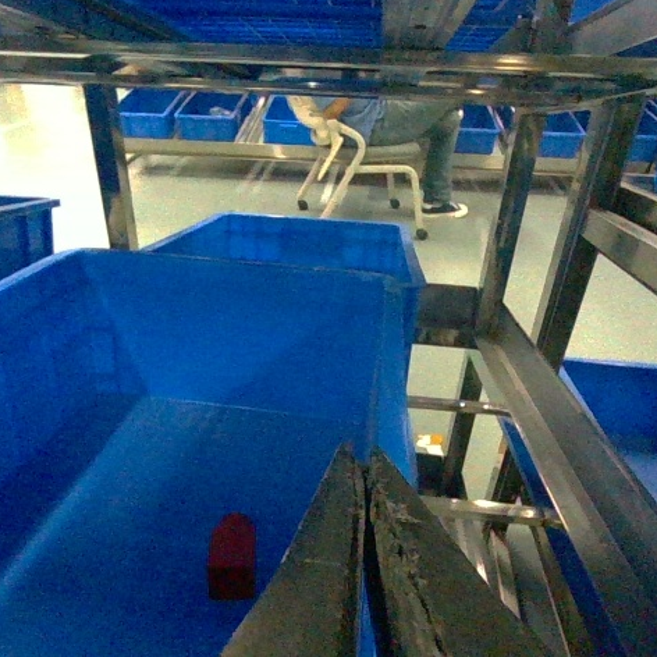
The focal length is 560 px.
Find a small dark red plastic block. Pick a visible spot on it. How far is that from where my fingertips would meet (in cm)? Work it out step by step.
Where the fingertips would meet: at (355, 463), depth ≈ 10.1 cm
Small dark red plastic block: at (231, 553), depth ≈ 36.6 cm
Ahead = object depth - fingertip depth = 36.6 - 10.1 = 26.5 cm
Right of the fingertips ≈ -5.7 cm
Down from the fingertips ≈ 12.0 cm
Total distance = sqrt(ahead^2 + right^2 + down^2) = sqrt(26.5^2 + (-5.7)^2 + 12.0^2) = 29.6 cm
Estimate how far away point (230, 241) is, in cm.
96.1
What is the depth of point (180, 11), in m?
0.477
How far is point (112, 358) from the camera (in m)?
0.587
